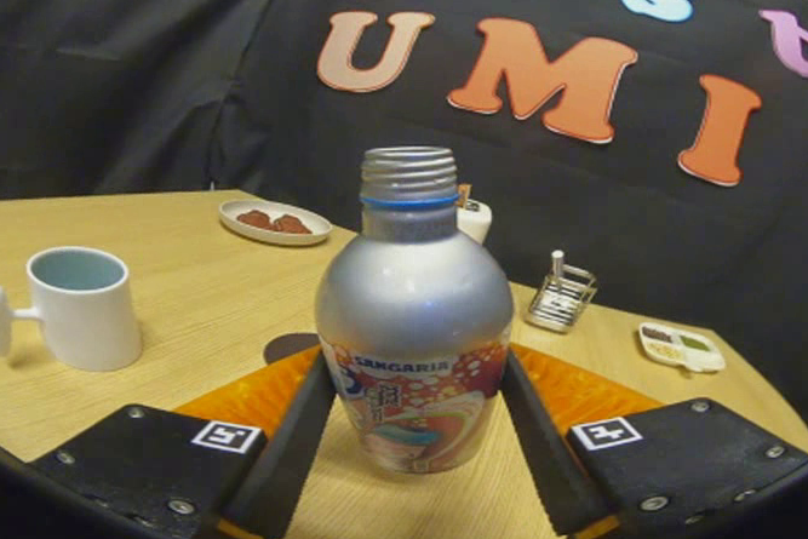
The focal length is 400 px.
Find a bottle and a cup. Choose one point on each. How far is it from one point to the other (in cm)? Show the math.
Bottle: at (413, 330), depth ≈ 10.2 cm
Cup: at (84, 305), depth ≈ 19.5 cm
Gap in the image plane ≈ 22.4 cm
Depth gap = 19.5 - 10.2 = 9.3 cm
Straight-line distance = sqrt(gap in the image plane^2 + depth gap^2) = sqrt(22.4^2 + 9.3^2) = 24.3 cm
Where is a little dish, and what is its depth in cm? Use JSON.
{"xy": [681, 348], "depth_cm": 51.8}
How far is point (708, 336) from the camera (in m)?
0.650
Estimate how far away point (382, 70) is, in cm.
97.9
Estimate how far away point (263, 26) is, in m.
1.029
